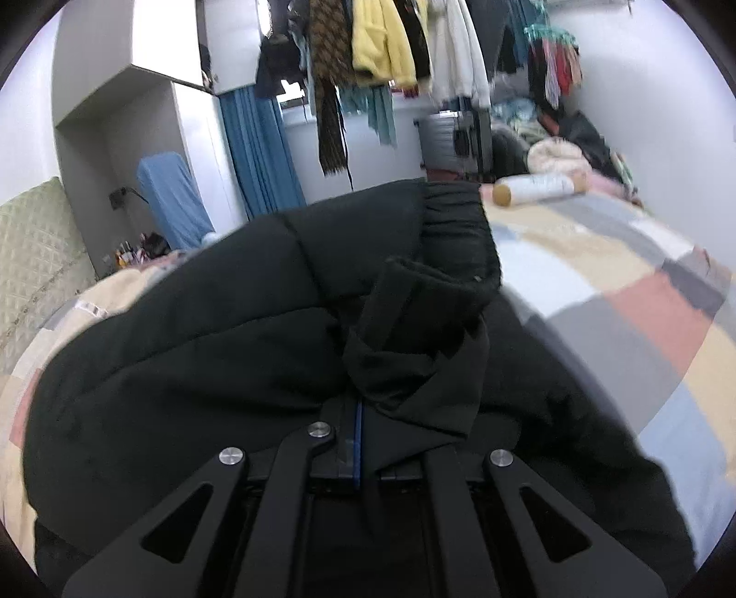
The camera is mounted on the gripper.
1. Give an estimate of the distance between the surface at (217, 391) and the surface at (252, 134). No need to be exact.
Approx. 1.9 m
2. Give an estimate of the distance between the surface at (495, 87) and the surface at (504, 135). No need to be exact.
Approx. 0.4 m
3. Give an estimate of the distance between the surface at (576, 405) and the surface at (556, 164). No need to be exact.
Approx. 1.7 m
